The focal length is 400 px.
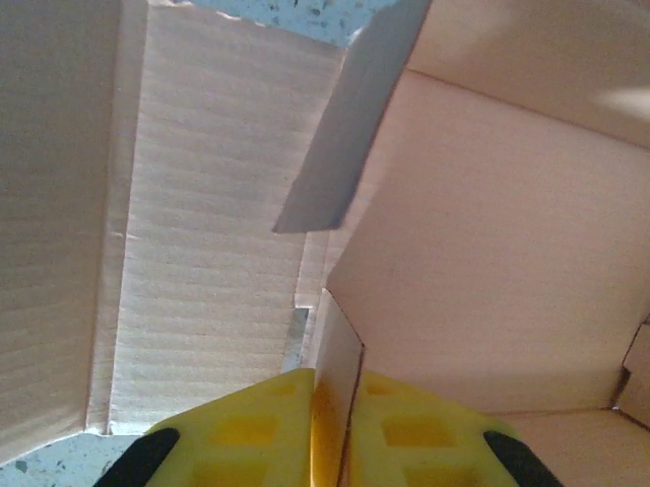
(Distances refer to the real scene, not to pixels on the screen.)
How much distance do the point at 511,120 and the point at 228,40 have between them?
3.55 inches

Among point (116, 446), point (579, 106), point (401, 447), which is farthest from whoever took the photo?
point (116, 446)

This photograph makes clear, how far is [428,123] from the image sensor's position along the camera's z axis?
0.120 metres

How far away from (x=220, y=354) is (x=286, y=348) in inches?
0.87

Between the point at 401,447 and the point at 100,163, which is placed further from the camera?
the point at 100,163

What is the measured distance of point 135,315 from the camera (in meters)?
0.126

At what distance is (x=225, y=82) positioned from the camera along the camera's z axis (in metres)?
0.122

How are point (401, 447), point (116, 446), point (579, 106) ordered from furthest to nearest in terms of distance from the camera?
point (116, 446) > point (579, 106) > point (401, 447)

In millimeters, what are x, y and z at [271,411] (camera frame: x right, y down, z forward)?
(-9, 30, 70)

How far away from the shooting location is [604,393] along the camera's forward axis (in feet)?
0.521

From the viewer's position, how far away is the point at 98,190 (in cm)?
11.6

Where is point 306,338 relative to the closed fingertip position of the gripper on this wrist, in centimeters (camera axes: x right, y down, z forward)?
(-0.8, -0.1, 4.3)

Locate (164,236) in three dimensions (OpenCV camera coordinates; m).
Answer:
(-0.051, -0.002, 0.125)

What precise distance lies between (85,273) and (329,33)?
0.106 metres

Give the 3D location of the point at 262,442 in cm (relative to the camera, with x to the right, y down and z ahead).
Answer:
(-1.1, 3.4, 6.7)

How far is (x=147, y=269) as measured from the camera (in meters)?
0.125

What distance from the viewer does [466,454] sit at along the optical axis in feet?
0.187

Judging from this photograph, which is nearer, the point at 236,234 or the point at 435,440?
the point at 435,440

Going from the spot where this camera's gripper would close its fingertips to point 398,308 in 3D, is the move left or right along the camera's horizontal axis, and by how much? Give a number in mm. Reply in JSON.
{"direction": "right", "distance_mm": 23}

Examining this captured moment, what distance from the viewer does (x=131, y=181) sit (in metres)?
0.120

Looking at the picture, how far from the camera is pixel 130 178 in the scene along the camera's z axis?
120 mm

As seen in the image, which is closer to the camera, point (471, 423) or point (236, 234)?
point (471, 423)

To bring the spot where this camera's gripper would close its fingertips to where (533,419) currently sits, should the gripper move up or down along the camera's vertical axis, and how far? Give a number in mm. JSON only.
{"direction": "down", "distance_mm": 32}

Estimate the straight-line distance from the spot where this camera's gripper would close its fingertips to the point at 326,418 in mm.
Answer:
18

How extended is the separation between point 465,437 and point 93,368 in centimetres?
11.7

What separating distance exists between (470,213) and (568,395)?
0.089 m

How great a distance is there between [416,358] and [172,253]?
0.291 ft
